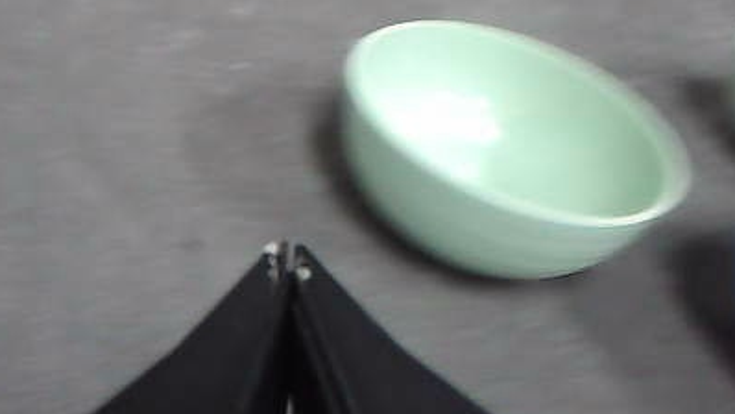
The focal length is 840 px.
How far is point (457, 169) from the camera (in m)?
0.390
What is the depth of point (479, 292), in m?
0.332
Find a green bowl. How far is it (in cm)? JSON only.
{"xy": [497, 148], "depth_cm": 39.9}
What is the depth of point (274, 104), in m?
0.408
